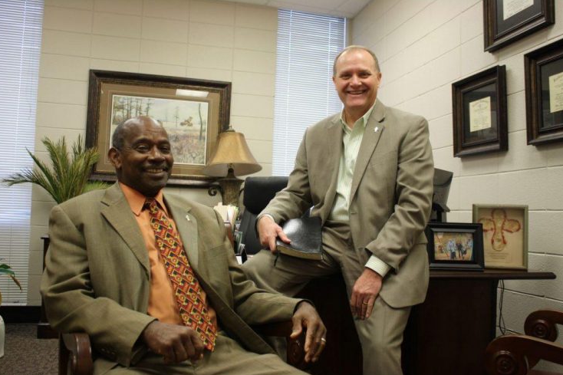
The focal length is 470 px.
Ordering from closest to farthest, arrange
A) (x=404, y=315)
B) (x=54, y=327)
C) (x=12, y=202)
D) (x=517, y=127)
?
(x=54, y=327) → (x=404, y=315) → (x=517, y=127) → (x=12, y=202)

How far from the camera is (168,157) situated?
1.63 meters

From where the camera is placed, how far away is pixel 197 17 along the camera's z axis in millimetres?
4342

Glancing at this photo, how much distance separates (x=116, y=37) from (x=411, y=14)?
8.20ft

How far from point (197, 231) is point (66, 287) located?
46cm

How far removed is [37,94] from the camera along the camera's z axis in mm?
4049

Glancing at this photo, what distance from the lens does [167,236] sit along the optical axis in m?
1.53

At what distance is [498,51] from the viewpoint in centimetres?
267

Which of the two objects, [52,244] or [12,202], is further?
[12,202]

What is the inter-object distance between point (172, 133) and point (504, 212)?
2.91m

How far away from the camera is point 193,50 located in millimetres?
4322

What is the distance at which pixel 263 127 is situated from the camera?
447cm

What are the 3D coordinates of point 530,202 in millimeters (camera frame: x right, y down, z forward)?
(1272, 75, 2428)

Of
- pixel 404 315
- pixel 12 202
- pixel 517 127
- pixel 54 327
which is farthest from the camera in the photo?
pixel 12 202

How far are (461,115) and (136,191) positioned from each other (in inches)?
84.4

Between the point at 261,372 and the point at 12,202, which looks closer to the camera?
the point at 261,372

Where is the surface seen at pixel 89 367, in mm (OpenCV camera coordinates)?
(-452, 424, 1115)

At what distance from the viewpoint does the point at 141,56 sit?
4.22 m

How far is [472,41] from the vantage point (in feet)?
9.48

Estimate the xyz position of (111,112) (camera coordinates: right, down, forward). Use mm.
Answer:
(-1479, -654, 4132)

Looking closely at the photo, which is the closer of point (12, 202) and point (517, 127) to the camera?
point (517, 127)

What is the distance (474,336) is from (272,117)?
2992mm

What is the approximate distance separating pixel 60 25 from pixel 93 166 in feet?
4.09
